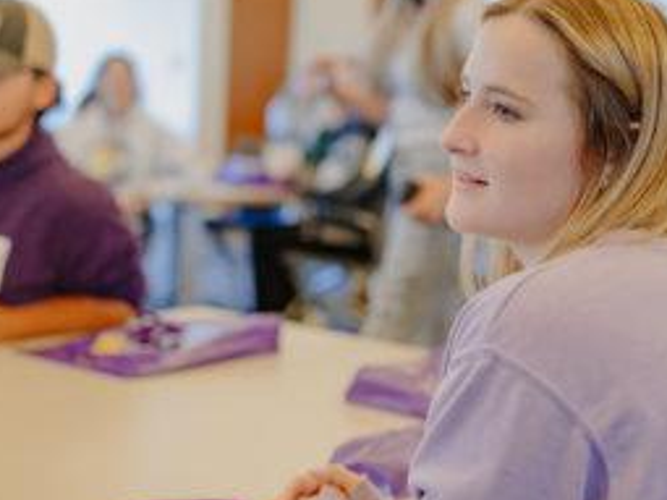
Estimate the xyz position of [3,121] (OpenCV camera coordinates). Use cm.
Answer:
(-56, -22, 260)

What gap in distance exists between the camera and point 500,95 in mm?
1277

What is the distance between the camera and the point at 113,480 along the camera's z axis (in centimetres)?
172

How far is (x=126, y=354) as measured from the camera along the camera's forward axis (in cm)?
234

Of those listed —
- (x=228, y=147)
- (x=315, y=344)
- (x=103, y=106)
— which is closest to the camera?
(x=315, y=344)

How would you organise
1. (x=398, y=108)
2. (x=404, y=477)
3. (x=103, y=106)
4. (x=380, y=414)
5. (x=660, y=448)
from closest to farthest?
1. (x=660, y=448)
2. (x=404, y=477)
3. (x=380, y=414)
4. (x=398, y=108)
5. (x=103, y=106)

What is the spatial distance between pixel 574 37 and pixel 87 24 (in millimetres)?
8817

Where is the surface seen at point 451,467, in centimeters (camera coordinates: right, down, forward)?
(9, 17, 114)

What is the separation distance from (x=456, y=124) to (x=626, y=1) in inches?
7.2

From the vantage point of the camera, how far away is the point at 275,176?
700 centimetres

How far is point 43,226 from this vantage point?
2.62 metres

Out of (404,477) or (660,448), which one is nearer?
(660,448)

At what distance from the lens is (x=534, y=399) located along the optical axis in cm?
110

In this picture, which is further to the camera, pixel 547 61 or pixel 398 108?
pixel 398 108

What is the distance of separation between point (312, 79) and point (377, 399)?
6262 millimetres

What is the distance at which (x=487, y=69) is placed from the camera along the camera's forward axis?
4.23 ft

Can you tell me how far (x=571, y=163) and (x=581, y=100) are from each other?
55mm

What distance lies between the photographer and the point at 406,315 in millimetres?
3353

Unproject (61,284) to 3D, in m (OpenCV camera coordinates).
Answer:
(-0.48, 0.06, 2.67)

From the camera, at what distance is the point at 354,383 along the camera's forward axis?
7.05 ft

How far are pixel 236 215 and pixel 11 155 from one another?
4176 mm

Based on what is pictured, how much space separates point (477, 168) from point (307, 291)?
566 centimetres

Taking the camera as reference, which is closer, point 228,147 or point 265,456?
point 265,456
